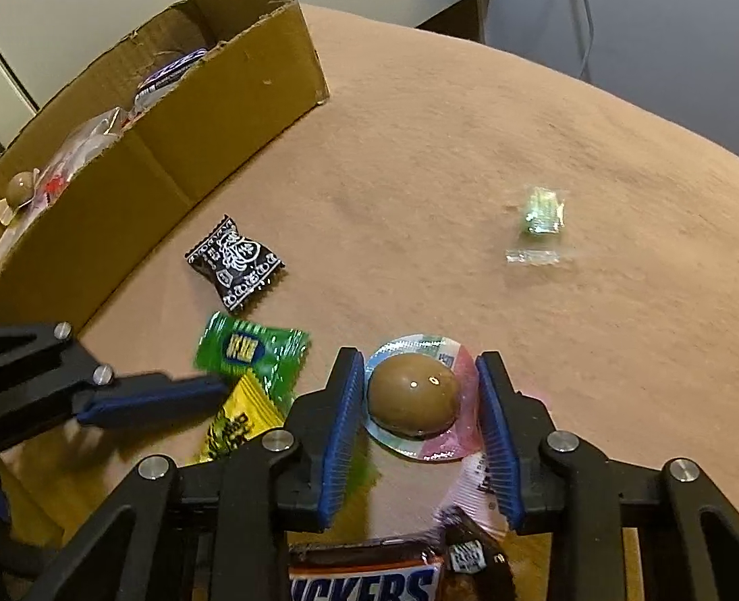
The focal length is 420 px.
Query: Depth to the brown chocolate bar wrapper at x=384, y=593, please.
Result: 88 millimetres
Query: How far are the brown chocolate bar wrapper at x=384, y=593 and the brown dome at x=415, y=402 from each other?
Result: 56 millimetres
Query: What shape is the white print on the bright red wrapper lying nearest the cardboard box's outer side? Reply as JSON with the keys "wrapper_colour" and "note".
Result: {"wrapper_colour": "black", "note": "The wrapper with white print nearest the box's outer side is black, not bright red."}
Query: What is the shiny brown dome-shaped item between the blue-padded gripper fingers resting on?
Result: A round, multicoloured shiny backing
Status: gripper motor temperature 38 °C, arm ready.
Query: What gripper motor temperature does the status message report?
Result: 38 °C
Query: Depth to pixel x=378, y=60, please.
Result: 220 millimetres
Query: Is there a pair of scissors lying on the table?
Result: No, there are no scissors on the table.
